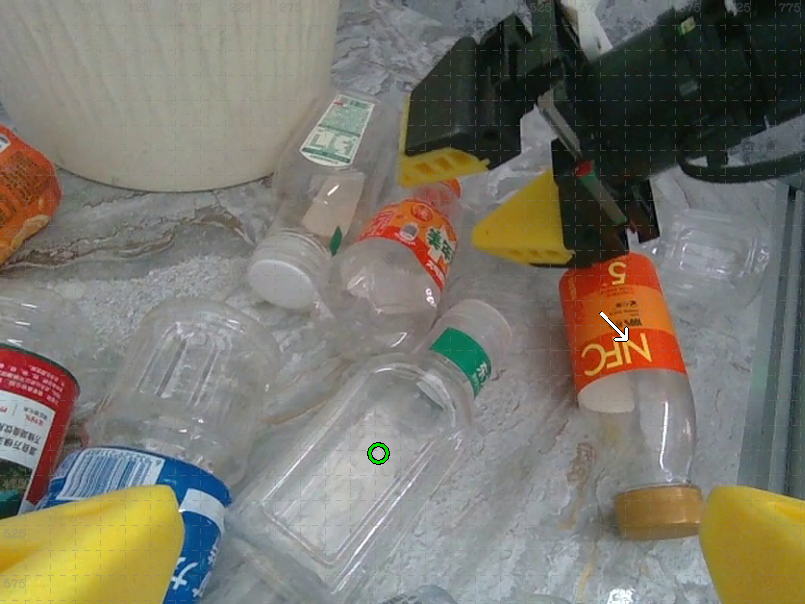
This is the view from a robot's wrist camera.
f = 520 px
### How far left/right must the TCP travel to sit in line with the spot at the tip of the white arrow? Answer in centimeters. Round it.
I'd say 10 cm right.

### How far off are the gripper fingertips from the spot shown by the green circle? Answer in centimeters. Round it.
It measures 12 cm.

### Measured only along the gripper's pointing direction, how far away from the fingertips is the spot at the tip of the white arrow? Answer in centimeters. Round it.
Close to 17 cm.

